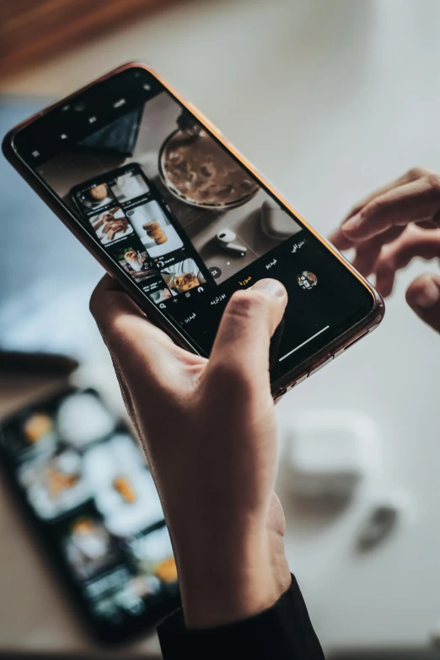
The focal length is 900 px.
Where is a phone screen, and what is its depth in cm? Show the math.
Location: (189, 214)
Endpoints: (55, 110), (338, 335)
Size in the image = sqrt((338 - 55)**2 + (335 - 110)**2) = 362 px
Real size ~ 14.5 cm
Distance = focal length * real size / size in the image = 900 * 14.5 / 362 = 36.0 cm
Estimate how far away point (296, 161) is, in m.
0.476
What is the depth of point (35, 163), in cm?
36.0
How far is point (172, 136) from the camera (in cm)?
37.2
